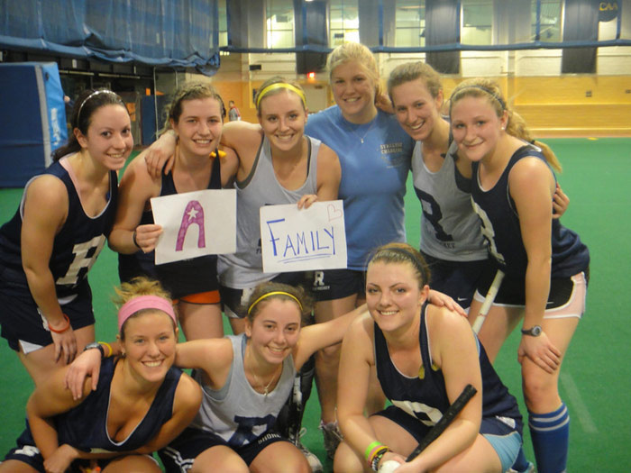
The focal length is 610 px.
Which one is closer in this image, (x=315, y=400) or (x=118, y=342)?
(x=118, y=342)

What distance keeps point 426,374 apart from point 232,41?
24281 mm

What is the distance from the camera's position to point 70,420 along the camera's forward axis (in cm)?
242

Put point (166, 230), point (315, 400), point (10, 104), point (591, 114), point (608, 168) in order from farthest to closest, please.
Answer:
point (591, 114)
point (608, 168)
point (10, 104)
point (315, 400)
point (166, 230)

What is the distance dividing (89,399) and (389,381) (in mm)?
1191

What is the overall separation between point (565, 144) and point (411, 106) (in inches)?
695

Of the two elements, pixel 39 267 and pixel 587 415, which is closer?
pixel 39 267

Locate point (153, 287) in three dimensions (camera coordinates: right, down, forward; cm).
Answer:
(-70, 22, 264)

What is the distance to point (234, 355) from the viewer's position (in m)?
2.59

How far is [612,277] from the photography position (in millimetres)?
5434

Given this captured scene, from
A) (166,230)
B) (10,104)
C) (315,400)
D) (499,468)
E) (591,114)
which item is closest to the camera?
(499,468)

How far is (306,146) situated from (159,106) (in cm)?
1685

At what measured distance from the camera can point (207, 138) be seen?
279 cm

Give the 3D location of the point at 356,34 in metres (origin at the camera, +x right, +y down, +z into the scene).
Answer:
(1.76, -8.65, 26.23)

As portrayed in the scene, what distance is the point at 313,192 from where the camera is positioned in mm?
2996

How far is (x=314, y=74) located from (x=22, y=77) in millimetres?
17634

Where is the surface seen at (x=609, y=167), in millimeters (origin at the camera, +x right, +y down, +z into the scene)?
(6121, -1444, 12742)

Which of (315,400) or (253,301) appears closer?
(253,301)

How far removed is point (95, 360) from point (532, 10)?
25463 millimetres

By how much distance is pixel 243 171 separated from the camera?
3.00 meters

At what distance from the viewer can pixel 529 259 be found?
8.16 feet

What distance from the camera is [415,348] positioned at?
240 centimetres

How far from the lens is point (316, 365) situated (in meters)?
3.13
